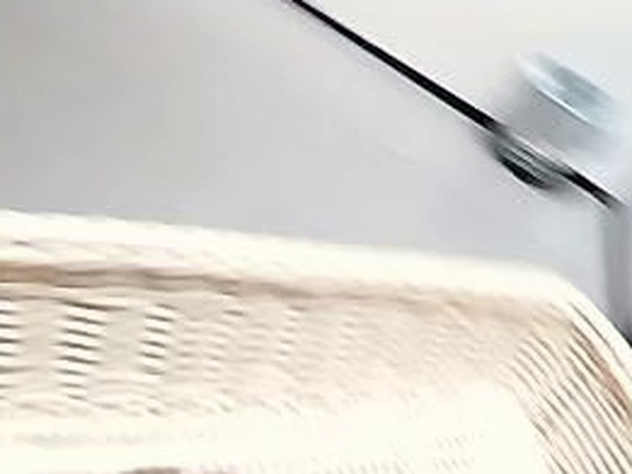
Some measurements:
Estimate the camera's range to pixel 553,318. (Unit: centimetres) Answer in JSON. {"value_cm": 40.5}
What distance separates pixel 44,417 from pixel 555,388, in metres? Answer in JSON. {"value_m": 0.246}
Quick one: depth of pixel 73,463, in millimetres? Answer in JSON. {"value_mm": 305}
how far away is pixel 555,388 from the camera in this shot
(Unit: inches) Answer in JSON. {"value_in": 16.1}
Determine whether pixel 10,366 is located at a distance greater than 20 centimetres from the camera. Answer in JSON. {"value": true}
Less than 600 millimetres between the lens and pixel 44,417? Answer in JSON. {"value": true}
